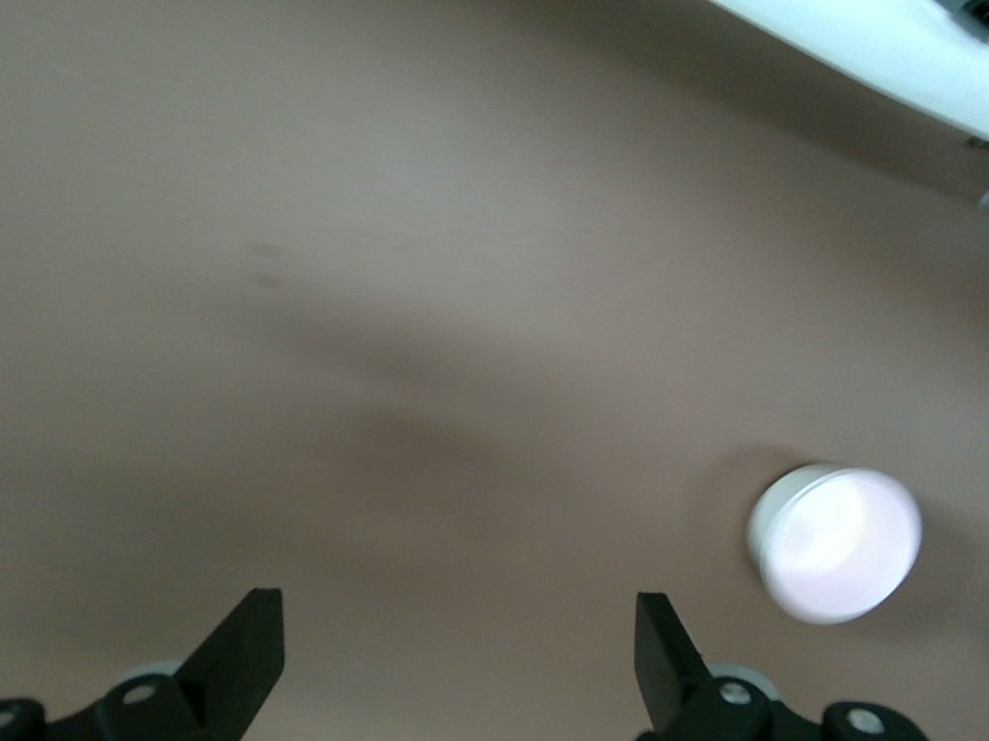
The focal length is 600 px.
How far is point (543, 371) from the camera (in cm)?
45.3
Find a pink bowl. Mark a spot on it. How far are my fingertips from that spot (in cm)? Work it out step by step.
Where the fingertips would meet: at (461, 603), depth ≈ 16.4 cm
Pink bowl: at (842, 544), depth ≈ 49.3 cm
Ahead = object depth - fingertip depth = 49.3 - 16.4 = 32.9 cm
Right of the fingertips ≈ 29.6 cm
Down from the fingertips ≈ 7.7 cm
Straight-line distance = √(ahead² + right² + down²) = √(32.9² + 29.6² + 7.7²) = 44.9 cm
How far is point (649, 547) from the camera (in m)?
0.496
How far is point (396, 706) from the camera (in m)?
0.497
